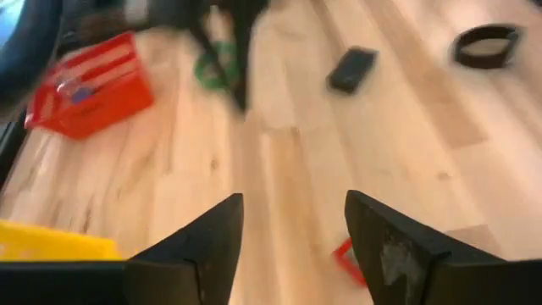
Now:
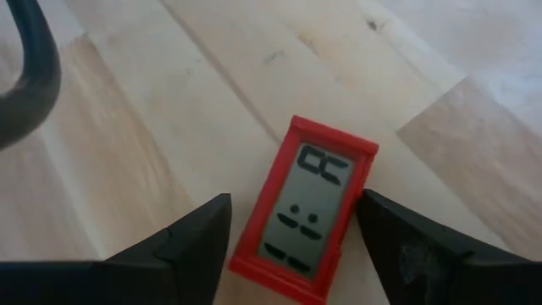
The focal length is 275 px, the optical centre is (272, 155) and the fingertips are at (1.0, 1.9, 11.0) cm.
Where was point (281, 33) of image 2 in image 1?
[392, 161]
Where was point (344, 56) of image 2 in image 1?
[420, 186]
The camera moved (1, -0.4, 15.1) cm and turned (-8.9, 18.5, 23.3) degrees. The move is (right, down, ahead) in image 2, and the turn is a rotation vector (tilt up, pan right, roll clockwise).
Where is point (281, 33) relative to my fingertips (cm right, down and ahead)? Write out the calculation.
In image 1: (392, 161)
Lens distortion: small
With the camera's turn undone = (392, 161) rotated by (8.9, -18.5, -23.3) degrees = (285, 92)
Disparity in y = 92 - 33 = 59 px
Pixels from centre = 92 - 155 = -63 px
Depth = (focal length * move down - pixels from centre * move ahead) / disparity = (275 * (-0.4) - (-63) * 15.1) / 59 = (-110 - (-951.3)) / 59 = 841.3 / 59 = 14.3 cm
Right of the camera = (x - centre x) * depth / focal length = (281 - 272) * 14.3 / 275 = 0.5 cm
Down from the camera = (y - centre y) * depth / focal length = (33 - 155) * 14.3 / 275 = -6.3 cm
From the fingertips = (right, down, depth) - fingertips = (0.5, -6.3, 14.3) - (1.0, 1.9, 11.0) = (-0.5, -8.2, 3.3) cm
Would closing now pinch that exact spot? no
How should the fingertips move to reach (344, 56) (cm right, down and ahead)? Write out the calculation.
In image 1: (420, 186)
Lens distortion: small
With the camera's turn undone = (420, 186) rotated by (8.9, -18.5, -23.3) degrees = (314, 105)
Disparity in y = 105 - 56 = 49 px
Pixels from centre = 105 - 155 = -50 px
Depth = (focal length * move down - pixels from centre * move ahead) / disparity = (275 * (-0.4) - (-50) * 15.1) / 49 = (-110 - (-755)) / 49 = 645 / 49 = 13.2 cm
Right of the camera = (x - centre x) * depth / focal length = (344 - 272) * 13.2 / 275 = 3.5 cm
Down from the camera = (y - centre y) * depth / focal length = (56 - 155) * 13.2 / 275 = -4.8 cm
From the fingertips = (right, down, depth) - fingertips = (3.5, -4.8, 13.2) - (1.0, 1.9, 11.0) = (2.5, -6.7, 2.2) cm
Would closing now pinch that exact spot? no
